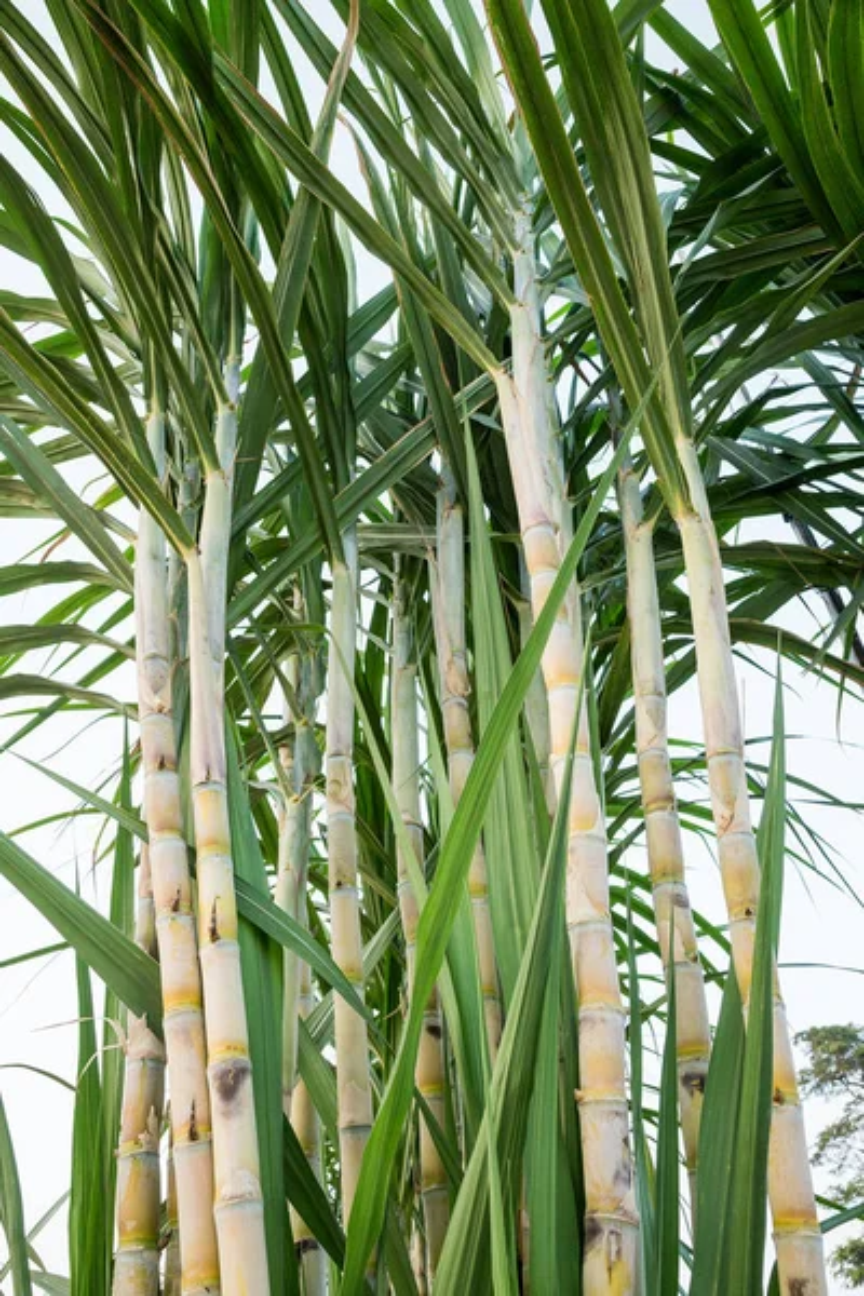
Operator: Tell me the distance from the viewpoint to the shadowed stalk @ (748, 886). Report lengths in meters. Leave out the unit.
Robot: 1.607
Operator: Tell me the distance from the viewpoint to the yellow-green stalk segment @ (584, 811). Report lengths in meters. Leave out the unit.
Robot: 1.610
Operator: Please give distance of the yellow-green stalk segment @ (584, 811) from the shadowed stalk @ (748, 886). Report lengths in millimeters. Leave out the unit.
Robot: 143
